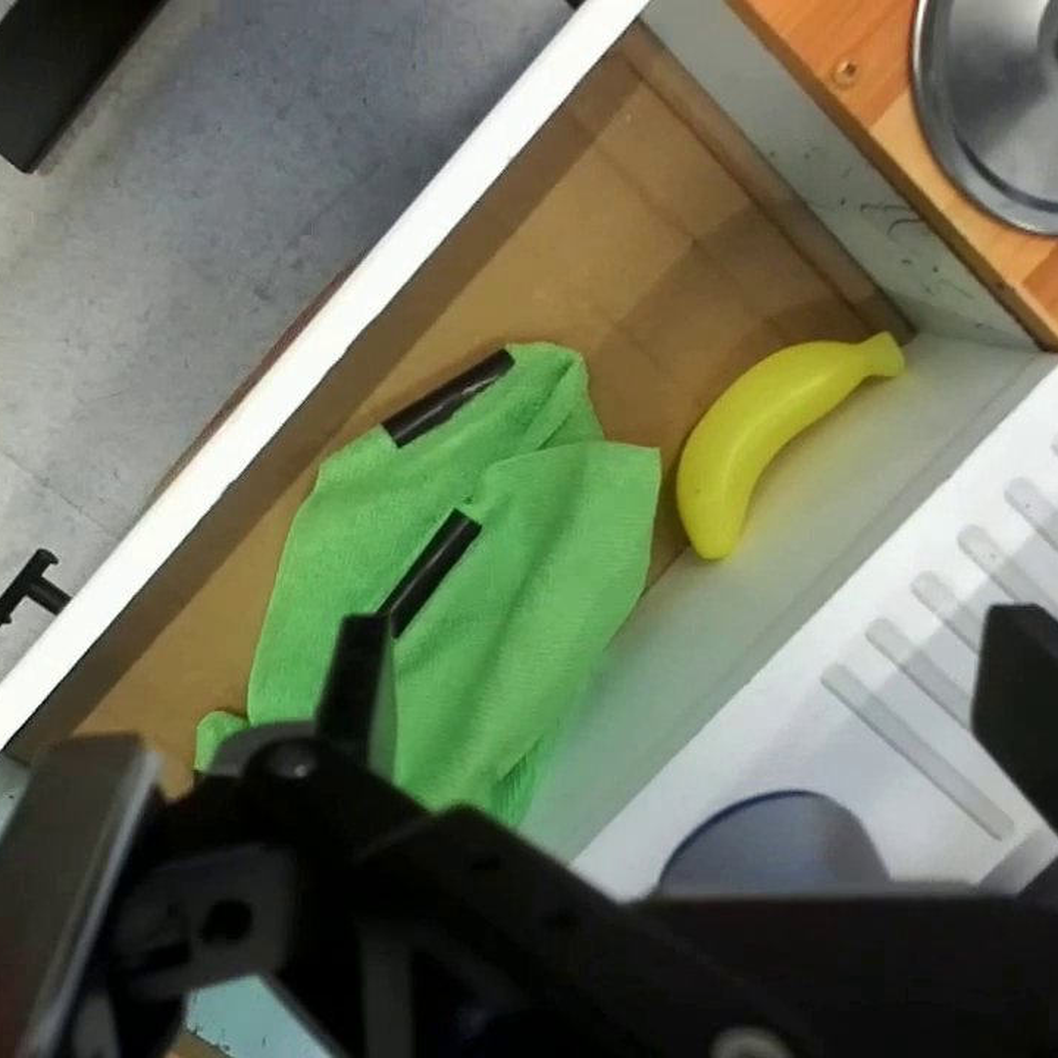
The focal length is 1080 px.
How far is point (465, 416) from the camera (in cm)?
36.1
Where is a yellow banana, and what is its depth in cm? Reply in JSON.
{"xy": [805, 379], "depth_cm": 36.8}
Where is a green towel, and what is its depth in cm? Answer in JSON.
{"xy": [517, 465], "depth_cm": 36.0}
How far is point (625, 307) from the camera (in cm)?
37.4
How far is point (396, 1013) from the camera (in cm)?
9.7
